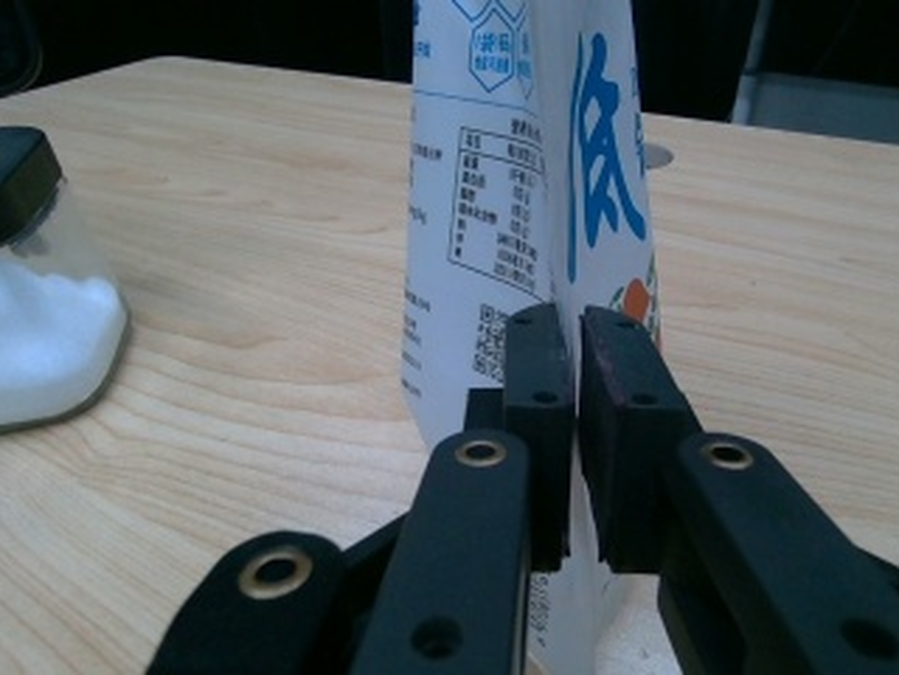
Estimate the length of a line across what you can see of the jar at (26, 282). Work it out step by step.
True size: about 10.1 cm
Opposite edges: (26, 127), (26, 423)
Apparent size = 423 - 127 = 296 px
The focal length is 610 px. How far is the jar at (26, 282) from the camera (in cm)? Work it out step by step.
Depth = focal length * true size / apparent size = 610 * 10.1 / 296 = 20.8 cm
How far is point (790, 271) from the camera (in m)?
0.281
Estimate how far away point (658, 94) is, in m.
1.582
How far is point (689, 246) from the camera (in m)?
0.301
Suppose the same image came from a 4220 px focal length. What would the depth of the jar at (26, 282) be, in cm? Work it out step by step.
Depth = focal length * true size / apparent size = 4220 * 10.1 / 296 = 144.0 cm
